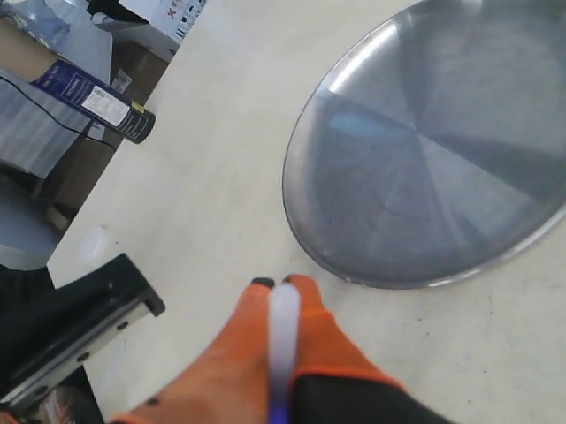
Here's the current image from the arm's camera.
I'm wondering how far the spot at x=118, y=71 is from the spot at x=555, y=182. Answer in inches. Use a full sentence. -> The vector from the spot at x=555, y=182 to the spot at x=118, y=71 has a length of 73.7 inches.
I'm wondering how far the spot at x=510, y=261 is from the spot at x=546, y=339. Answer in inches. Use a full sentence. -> The vector from the spot at x=546, y=339 to the spot at x=510, y=261 has a length of 1.9 inches.
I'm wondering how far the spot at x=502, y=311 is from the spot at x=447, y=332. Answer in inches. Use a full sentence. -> The vector from the spot at x=447, y=332 to the spot at x=502, y=311 has a length of 1.4 inches.
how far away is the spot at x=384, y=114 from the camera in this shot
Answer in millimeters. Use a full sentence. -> The camera is separated from the spot at x=384, y=114 by 389 millimeters.
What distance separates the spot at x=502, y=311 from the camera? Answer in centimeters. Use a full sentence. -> The spot at x=502, y=311 lies at roughly 25.6 centimeters from the camera.
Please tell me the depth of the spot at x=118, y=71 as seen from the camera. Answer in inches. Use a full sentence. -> The distance from the camera to the spot at x=118, y=71 is 72.8 inches.
